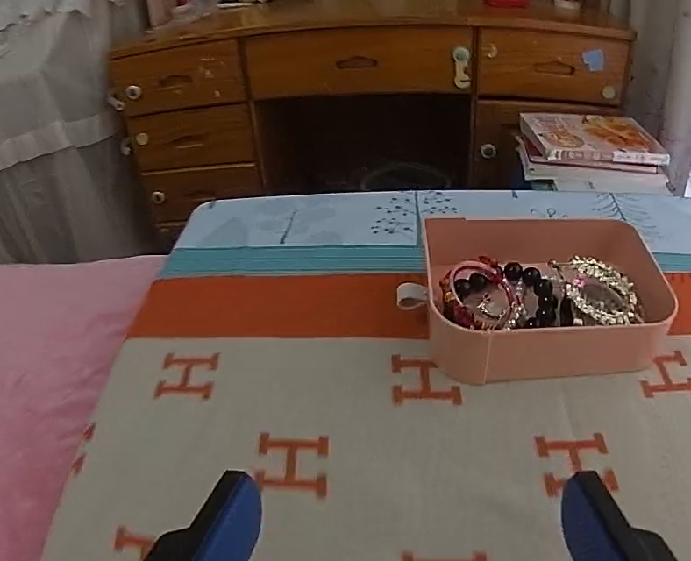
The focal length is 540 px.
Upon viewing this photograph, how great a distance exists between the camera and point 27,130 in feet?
3.804

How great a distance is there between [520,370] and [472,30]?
902 mm

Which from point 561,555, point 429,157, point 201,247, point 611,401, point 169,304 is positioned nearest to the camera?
point 561,555

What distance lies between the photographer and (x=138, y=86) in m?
1.178

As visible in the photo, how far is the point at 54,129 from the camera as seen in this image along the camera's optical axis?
115.8 cm

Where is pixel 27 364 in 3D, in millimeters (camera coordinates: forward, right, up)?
(608, -416, -97)

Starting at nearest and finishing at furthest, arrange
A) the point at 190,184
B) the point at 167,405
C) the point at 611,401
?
the point at 611,401 < the point at 167,405 < the point at 190,184

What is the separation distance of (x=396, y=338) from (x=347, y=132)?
122.7cm

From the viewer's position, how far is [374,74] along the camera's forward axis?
1.110 metres

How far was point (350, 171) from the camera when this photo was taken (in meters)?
1.532

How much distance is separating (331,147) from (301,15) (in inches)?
18.87

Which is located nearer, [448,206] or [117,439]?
[117,439]

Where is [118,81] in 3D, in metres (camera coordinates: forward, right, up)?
(1.172, -0.559, 0.487)

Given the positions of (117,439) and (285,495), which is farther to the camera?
(117,439)

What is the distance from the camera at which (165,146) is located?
1.278 meters

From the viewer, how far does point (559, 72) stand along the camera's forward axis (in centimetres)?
103.2

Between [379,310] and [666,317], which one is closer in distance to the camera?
[666,317]

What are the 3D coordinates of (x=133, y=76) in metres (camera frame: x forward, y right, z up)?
(1.165, -0.517, 0.492)

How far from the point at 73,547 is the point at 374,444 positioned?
0.687ft

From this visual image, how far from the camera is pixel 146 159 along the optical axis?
4.284 ft

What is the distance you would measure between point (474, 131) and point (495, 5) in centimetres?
31.8

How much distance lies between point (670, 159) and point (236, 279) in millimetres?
888

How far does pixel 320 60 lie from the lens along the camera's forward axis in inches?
43.64
